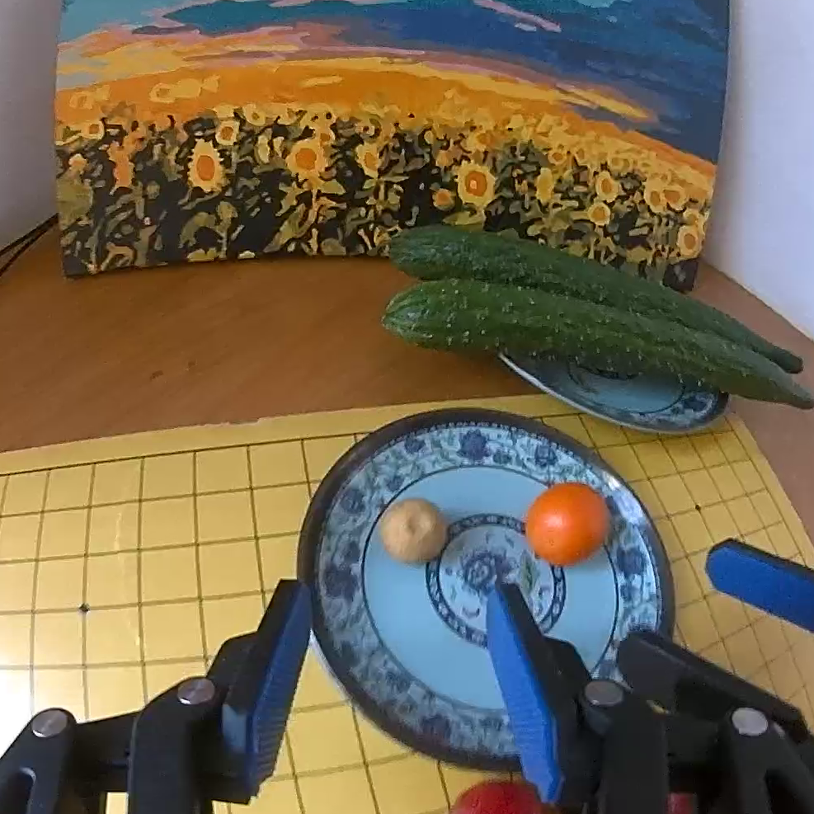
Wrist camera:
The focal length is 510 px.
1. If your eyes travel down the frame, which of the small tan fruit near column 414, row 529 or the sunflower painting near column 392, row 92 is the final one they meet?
the small tan fruit
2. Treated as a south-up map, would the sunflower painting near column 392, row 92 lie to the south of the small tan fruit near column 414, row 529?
yes
